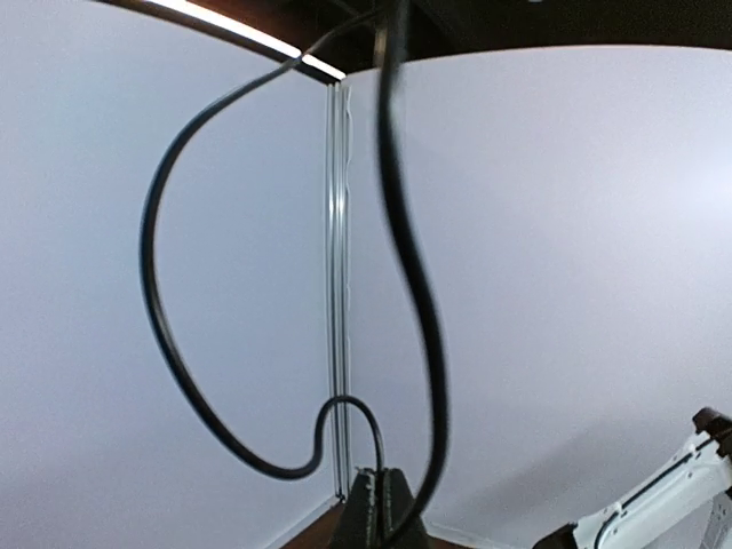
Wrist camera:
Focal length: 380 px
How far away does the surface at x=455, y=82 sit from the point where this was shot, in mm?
632 mm
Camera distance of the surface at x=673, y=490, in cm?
25.8 cm
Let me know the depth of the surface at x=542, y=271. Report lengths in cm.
59.7 cm
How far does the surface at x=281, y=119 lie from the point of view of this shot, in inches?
25.4 in
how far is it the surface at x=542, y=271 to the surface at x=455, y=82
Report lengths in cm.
37.4 cm
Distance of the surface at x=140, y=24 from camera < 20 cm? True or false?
false
